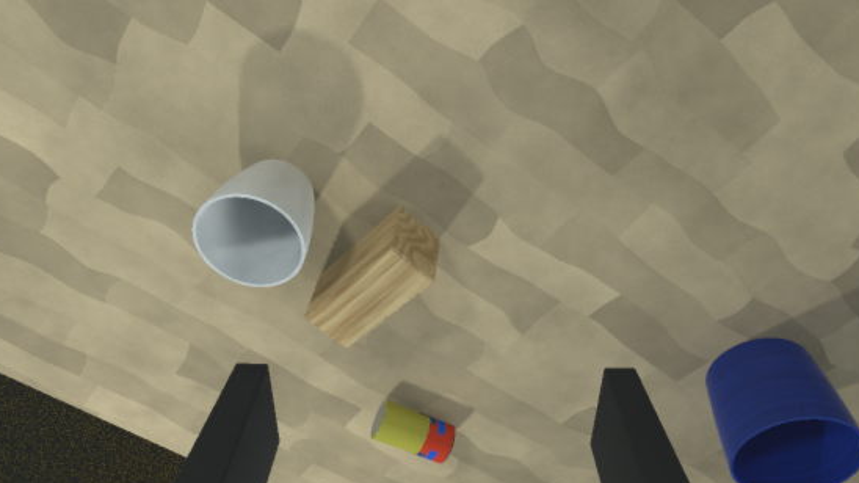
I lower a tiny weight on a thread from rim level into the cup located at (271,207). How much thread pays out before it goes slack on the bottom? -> 4.5 cm
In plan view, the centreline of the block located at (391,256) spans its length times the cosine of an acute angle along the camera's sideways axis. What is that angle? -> 46 deg
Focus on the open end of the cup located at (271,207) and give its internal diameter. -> 4.9 cm
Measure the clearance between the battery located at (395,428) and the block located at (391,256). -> 7.7 cm
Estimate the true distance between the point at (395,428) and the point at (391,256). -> 14.8 cm
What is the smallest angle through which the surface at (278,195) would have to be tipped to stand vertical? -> 4 deg
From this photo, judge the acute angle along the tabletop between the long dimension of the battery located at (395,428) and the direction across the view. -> 26 deg
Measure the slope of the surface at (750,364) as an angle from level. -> 86 deg
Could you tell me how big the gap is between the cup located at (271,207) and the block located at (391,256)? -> 2.3 cm
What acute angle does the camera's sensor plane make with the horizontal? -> 35 deg
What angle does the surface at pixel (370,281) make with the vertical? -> 90 deg
